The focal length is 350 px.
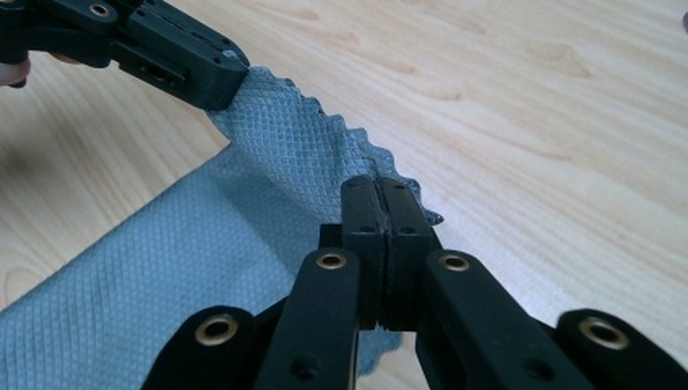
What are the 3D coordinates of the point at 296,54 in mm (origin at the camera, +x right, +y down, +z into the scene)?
(-31, -91, 228)

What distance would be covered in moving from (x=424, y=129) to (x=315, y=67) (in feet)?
0.267

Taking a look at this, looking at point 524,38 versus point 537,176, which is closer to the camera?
point 537,176

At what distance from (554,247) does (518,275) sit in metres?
0.022

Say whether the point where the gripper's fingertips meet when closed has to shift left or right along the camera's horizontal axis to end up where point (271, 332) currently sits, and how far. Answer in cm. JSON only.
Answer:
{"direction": "left", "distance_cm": 2.1}

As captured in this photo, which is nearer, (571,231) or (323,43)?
(571,231)

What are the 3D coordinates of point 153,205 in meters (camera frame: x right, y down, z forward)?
(-0.095, 0.005, 0.175)

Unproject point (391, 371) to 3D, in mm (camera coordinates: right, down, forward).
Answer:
(18, 67, 133)

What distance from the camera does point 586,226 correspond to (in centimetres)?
15.7

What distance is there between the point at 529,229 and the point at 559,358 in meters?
0.124

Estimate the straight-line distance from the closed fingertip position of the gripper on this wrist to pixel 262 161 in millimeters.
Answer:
44

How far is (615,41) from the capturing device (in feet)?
0.706

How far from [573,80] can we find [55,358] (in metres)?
0.287

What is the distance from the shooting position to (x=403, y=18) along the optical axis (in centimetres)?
23.9

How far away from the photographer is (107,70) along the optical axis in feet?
0.764

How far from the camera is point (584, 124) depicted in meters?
0.185

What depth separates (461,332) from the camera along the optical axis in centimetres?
5.4

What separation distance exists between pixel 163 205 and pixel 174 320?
2.35 inches

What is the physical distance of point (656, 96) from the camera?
191 mm

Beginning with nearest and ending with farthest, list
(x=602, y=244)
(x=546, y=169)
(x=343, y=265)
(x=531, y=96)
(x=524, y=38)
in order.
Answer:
1. (x=343, y=265)
2. (x=602, y=244)
3. (x=546, y=169)
4. (x=531, y=96)
5. (x=524, y=38)

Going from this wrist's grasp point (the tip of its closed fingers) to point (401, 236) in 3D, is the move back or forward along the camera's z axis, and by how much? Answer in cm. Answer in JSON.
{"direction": "back", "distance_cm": 3.8}

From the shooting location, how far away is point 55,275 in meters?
0.157

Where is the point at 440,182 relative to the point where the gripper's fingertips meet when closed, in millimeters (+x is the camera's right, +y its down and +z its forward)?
(39, -12, 61)

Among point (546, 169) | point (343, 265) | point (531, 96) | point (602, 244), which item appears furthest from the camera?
point (531, 96)

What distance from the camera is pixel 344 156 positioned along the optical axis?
0.112 m

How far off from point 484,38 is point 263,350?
0.232m

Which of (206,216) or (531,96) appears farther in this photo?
(531,96)
